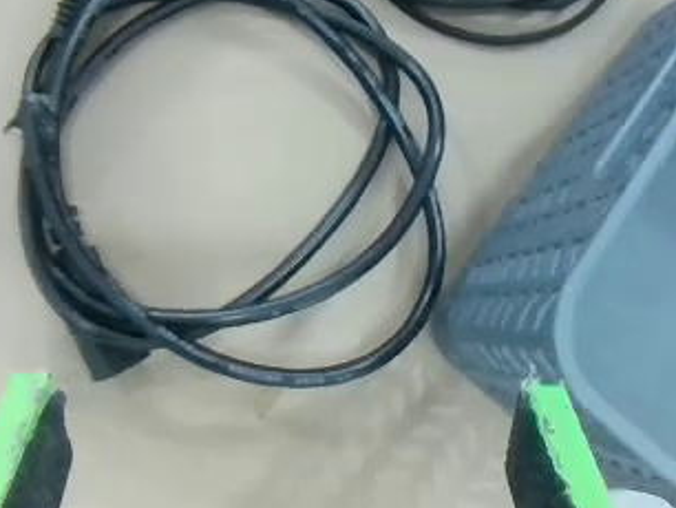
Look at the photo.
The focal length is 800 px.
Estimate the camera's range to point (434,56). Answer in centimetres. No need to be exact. Estimated at 32 centimetres.
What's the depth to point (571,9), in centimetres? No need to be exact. I'd say 34 centimetres.
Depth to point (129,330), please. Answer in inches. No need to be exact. Depth: 10 inches.
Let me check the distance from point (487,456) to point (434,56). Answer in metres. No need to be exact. Estimated: 0.16 metres.
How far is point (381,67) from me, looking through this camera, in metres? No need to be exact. 0.31 metres, roughly.
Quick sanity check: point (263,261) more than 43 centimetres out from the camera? no
